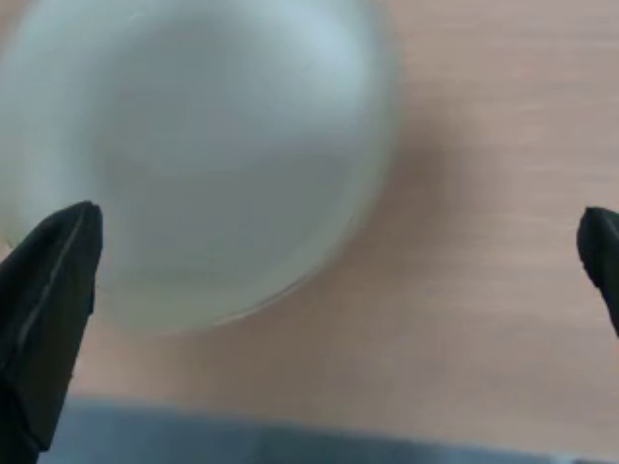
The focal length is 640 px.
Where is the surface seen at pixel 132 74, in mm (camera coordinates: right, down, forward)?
(-69, -61, 243)

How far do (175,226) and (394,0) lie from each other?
0.390ft

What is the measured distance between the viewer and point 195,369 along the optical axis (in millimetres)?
216

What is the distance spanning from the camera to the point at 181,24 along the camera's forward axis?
24.6 centimetres

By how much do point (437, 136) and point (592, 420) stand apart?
0.105 meters

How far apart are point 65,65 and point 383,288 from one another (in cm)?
15.2

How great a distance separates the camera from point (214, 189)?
0.233 meters

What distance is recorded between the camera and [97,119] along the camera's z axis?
0.240 meters

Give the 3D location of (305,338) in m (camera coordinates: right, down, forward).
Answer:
(-0.002, 0.036, 0.213)

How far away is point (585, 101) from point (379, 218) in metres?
0.081

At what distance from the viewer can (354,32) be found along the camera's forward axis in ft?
0.739

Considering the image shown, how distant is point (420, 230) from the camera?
0.710 ft

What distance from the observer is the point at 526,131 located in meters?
0.220

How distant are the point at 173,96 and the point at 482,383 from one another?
0.498 feet

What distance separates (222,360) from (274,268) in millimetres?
36

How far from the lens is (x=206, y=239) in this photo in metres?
0.227

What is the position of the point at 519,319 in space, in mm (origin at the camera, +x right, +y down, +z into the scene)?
(67, 28, 204)

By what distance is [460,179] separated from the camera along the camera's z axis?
0.219 meters
